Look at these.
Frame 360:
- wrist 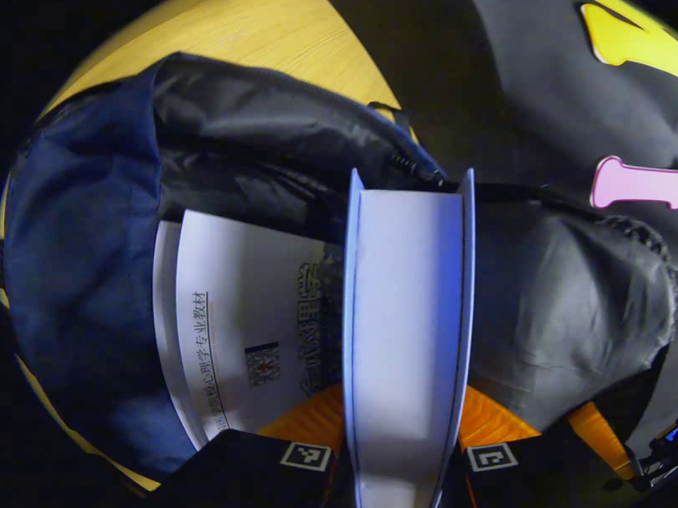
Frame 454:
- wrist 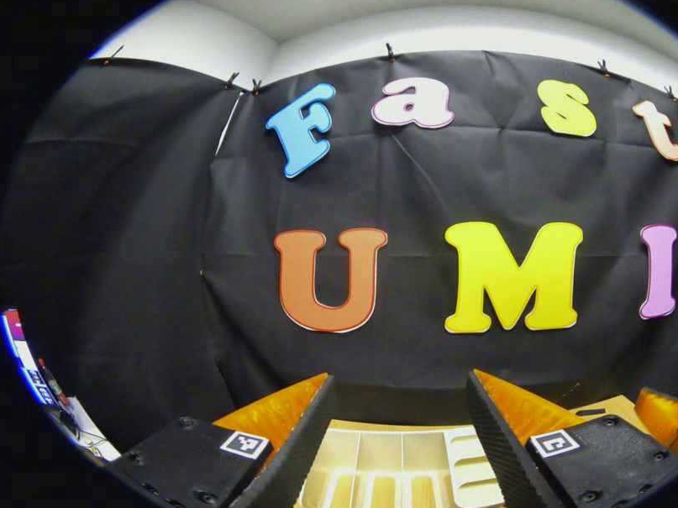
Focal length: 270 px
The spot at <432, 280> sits 53.9 cm from the camera.
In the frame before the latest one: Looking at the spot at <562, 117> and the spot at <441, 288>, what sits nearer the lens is the spot at <441, 288>.
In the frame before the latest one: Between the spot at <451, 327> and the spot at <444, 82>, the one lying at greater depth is the spot at <444, 82>.
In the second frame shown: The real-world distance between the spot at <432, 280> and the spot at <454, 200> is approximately 20.5 cm.
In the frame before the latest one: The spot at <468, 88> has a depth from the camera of 29.0 cm.
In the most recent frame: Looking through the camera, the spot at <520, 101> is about 45.6 cm away.
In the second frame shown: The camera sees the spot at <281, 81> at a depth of 74.8 cm.
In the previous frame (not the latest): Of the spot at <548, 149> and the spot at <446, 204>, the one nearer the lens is the spot at <446, 204>.
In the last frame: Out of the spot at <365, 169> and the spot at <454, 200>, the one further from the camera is the spot at <365, 169>.
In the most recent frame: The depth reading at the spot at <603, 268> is 38.2 cm.
